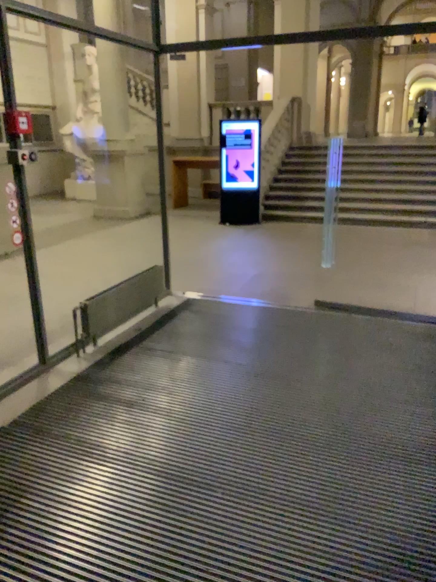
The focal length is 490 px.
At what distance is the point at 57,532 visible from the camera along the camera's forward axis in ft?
6.63

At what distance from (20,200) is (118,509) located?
1.98 meters

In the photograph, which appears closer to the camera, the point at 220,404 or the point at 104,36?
the point at 220,404

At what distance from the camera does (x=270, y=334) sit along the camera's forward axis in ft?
13.1

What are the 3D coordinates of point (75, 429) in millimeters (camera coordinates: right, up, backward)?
(-795, -810, -2723)

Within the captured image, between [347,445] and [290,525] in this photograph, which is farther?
[347,445]

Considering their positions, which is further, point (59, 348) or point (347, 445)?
point (59, 348)

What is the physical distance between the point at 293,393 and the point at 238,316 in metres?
1.37

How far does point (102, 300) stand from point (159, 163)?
5.27 feet

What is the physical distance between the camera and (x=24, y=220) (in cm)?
313

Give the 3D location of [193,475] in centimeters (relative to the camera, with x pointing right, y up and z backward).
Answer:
(-12, -92, -236)

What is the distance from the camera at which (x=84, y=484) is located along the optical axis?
2.30 m

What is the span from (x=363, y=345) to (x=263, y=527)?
2036 millimetres

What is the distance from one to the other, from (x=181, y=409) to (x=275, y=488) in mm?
849

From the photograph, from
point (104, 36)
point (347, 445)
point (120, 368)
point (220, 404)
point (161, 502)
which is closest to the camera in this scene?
point (161, 502)

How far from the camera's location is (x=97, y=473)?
237 cm

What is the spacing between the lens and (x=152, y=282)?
15.3 ft

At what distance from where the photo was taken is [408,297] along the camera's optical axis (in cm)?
469

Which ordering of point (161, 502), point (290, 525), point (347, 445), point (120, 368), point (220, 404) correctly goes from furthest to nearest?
point (120, 368)
point (220, 404)
point (347, 445)
point (161, 502)
point (290, 525)

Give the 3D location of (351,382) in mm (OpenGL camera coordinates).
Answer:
(892, -643, -3221)

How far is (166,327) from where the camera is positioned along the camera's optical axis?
416 cm

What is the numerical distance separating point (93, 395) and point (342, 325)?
2173 mm

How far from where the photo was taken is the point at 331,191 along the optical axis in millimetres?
4387
